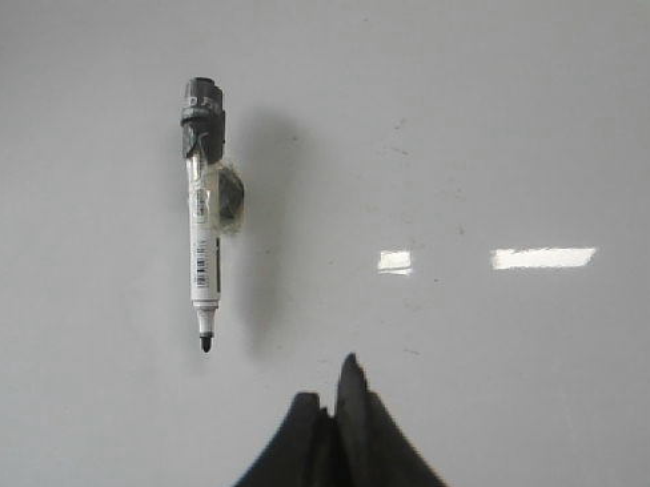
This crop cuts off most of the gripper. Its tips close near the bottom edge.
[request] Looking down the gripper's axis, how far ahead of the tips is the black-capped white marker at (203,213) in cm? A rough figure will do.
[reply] Along the gripper's pointing direction, the black-capped white marker at (203,213) lies ahead of the fingertips by 23 centimeters.
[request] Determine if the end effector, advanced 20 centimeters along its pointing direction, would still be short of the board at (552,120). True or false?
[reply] True.
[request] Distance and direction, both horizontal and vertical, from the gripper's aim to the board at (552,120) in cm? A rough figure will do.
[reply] Before approaching the board at (552,120), the arm must first move 12 centimeters right and 3 centimeters up.
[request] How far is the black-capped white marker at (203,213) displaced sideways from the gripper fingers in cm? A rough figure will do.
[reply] The lateral move that lines the hand up with the black-capped white marker at (203,213) is 7 centimeters left.
